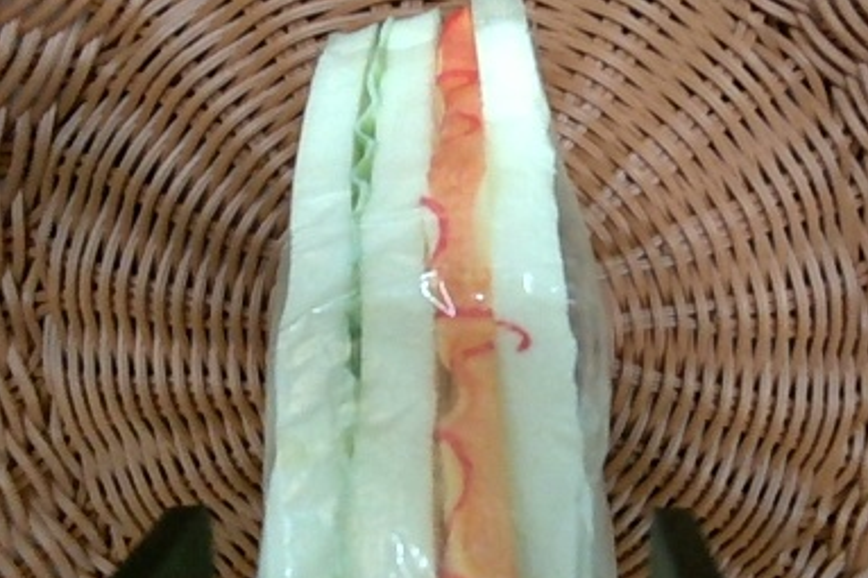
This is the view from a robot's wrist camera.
<question>Fingertips: closer than 3 cm to the sandwich near (431, 400)? (Y/N)</question>
<answer>N</answer>
